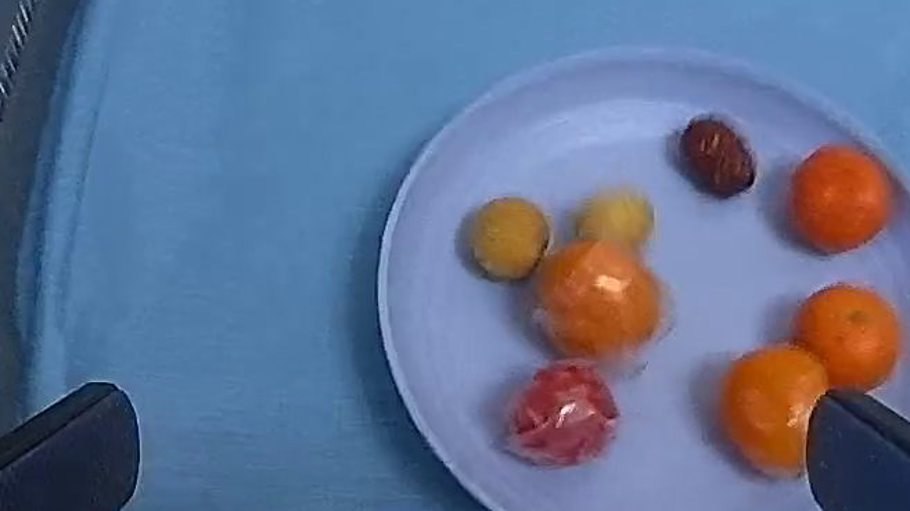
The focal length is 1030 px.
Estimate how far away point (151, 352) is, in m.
0.331
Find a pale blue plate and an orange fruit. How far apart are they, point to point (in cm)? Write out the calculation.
Pale blue plate: at (666, 504), depth ≈ 30.9 cm
Orange fruit: at (768, 398), depth ≈ 30.5 cm
Gap in the image plane ≈ 4.6 cm
Depth gap = 30.9 - 30.5 = 0.4 cm
Straight-line distance = √(gap in the image plane² + depth gap²) = √(4.6² + 0.4²) = 4.6 cm
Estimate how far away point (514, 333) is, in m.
0.339
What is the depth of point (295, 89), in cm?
40.8
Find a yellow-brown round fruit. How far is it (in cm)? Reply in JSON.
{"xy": [506, 236], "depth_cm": 34.7}
